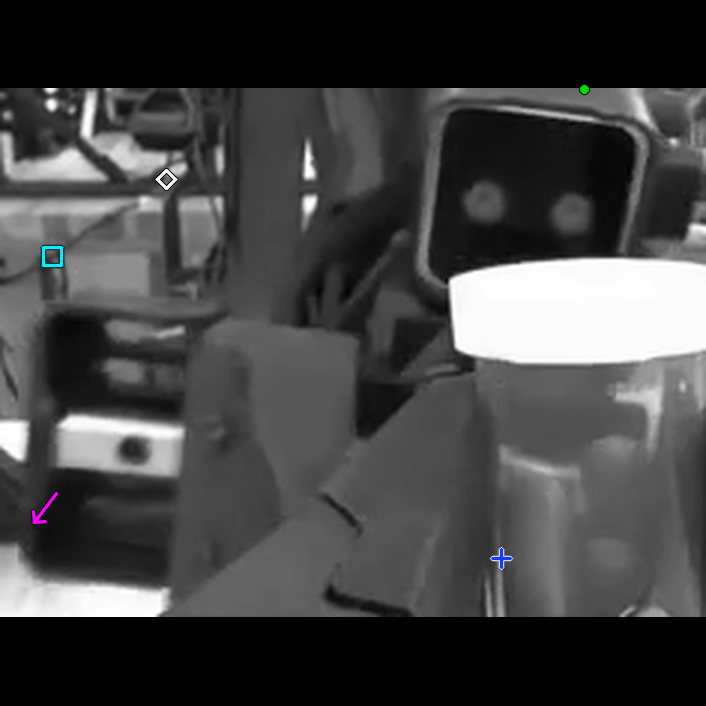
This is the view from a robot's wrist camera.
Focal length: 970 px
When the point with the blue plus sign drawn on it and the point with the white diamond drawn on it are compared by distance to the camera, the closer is the point with the blue plus sign drawn on it.
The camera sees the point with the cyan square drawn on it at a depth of 167.8 centimeters.
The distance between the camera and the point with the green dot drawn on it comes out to 18.9 centimeters.
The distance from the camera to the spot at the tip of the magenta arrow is 20.2 centimeters.
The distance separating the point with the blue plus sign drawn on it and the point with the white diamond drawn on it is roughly 165.5 centimeters.
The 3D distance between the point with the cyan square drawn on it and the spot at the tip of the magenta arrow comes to 154.8 centimeters.
